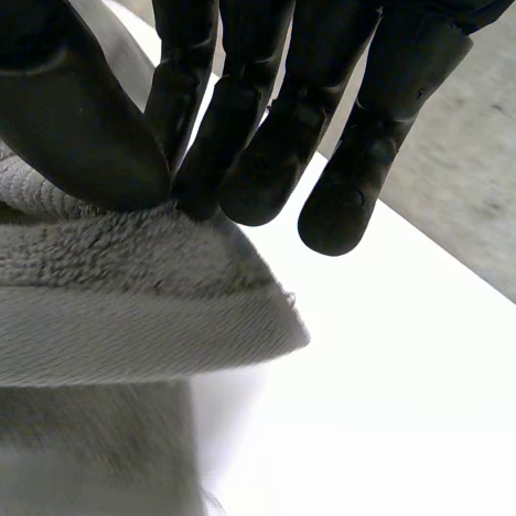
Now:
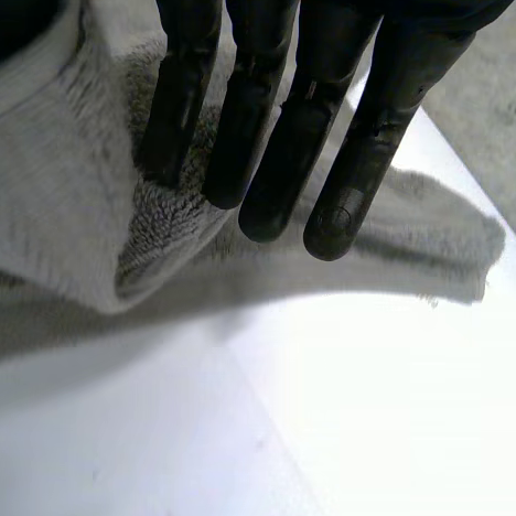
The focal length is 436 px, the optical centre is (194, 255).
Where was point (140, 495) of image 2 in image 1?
out of view
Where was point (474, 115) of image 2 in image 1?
[455, 216]
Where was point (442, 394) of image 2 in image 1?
out of view
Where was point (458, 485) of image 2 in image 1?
out of view
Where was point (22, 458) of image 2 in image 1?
out of view
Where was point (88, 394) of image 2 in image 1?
out of view
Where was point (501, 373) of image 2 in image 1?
out of view
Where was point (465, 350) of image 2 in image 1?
out of view
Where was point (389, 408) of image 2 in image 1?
out of view
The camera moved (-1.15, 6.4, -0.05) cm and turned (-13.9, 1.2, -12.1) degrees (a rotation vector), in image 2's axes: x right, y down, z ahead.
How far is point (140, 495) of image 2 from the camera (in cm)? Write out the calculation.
In image 1: out of view, so can't triangulate
Depth ~ 12.1 cm
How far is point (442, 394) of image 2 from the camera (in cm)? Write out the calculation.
In image 1: out of view, so can't triangulate
Depth ~ 24.8 cm
